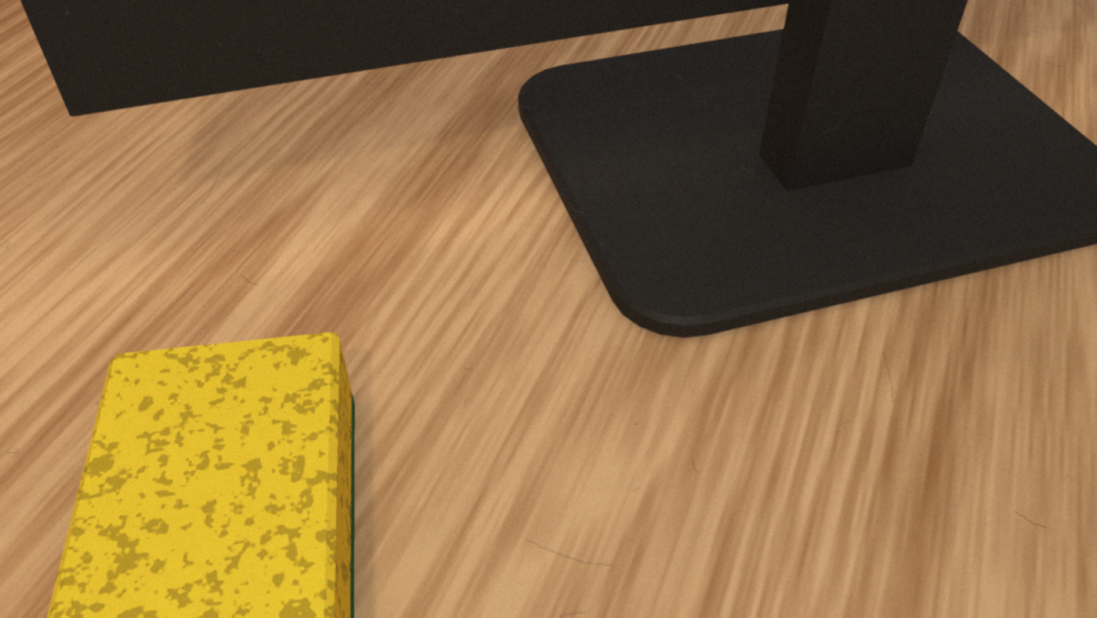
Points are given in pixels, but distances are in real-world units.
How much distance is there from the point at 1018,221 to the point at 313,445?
269mm

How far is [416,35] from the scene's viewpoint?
30.1 cm

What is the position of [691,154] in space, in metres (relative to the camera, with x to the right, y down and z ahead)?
(0.058, -0.063, 0.381)

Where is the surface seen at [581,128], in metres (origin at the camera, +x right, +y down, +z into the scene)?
(0.014, -0.076, 0.394)

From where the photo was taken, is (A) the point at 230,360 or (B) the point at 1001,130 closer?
(A) the point at 230,360

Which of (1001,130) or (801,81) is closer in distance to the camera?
(801,81)

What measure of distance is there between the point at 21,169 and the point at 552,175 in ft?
0.725

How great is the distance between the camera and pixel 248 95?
0.429 m

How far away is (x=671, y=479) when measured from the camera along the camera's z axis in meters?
0.283

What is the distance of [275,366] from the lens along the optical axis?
269 mm

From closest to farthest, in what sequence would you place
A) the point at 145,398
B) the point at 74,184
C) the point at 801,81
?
the point at 145,398 < the point at 801,81 < the point at 74,184

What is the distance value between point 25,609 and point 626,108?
28.5 centimetres

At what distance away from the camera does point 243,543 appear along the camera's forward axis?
229 mm

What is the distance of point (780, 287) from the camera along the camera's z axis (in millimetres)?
327

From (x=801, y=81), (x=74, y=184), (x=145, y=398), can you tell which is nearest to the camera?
(x=145, y=398)

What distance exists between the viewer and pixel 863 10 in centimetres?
31.4

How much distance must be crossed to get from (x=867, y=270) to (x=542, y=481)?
0.142 metres

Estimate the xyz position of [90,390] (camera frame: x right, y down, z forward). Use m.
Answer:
(-0.150, 0.027, 0.307)

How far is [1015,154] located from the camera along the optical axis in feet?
1.249

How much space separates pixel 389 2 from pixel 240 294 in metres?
0.119

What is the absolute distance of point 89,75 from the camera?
0.279 m

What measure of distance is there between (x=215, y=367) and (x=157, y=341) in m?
0.066

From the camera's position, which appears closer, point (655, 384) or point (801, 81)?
point (655, 384)
